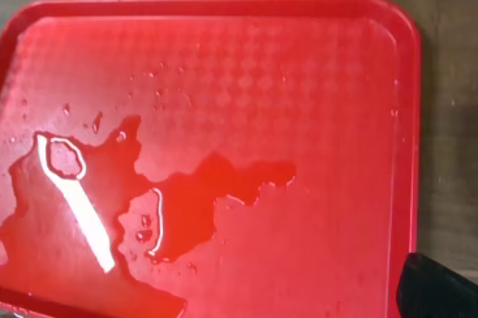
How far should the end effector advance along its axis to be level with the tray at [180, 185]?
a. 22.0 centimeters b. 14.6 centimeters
a. 22.0 centimeters
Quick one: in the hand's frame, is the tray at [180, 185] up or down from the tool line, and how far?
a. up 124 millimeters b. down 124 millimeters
b. down 124 millimeters
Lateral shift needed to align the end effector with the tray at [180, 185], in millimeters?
left 14 millimeters
